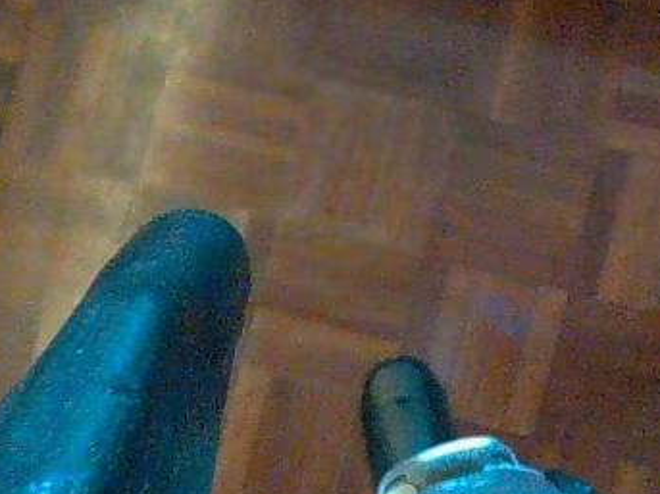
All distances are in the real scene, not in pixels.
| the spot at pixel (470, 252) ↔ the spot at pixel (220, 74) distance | 26 centimeters |
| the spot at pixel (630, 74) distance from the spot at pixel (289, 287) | 34 centimeters |
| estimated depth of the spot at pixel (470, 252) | 65 centimeters |
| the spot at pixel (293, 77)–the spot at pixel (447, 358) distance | 27 centimeters |
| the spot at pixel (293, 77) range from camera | 66 centimeters |
